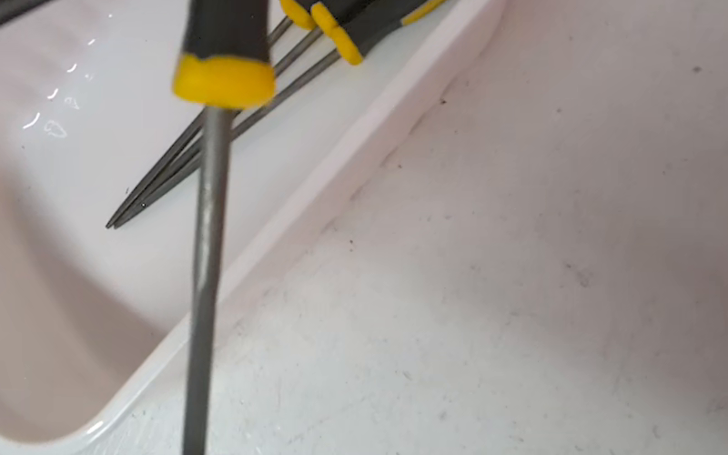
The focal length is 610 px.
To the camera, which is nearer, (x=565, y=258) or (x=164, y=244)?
(x=565, y=258)

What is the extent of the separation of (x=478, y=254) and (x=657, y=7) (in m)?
0.093

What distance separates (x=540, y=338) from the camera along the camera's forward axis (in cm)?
21.7

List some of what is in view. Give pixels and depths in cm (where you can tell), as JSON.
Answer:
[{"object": "file", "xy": [208, 220]}, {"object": "table", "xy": [678, 264], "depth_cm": 21.3}, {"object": "white tray", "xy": [7, 264], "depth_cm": 25.1}]

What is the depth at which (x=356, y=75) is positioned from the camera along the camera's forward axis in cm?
23.6

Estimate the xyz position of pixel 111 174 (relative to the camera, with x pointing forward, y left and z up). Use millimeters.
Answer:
(255, 113, 22)

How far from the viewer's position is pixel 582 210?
0.720 feet

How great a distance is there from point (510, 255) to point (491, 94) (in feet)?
0.171

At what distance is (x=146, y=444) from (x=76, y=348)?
48 millimetres

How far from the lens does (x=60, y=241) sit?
258mm

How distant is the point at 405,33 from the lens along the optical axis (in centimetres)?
23.4

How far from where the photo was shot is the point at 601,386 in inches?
8.38

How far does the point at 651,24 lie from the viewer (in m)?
0.222

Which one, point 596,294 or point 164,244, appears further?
point 164,244

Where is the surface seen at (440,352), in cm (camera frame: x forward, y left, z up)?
(22.2, -2.2, -3.7)

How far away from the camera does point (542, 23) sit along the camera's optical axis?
9.00 inches

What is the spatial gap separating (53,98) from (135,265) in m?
0.094
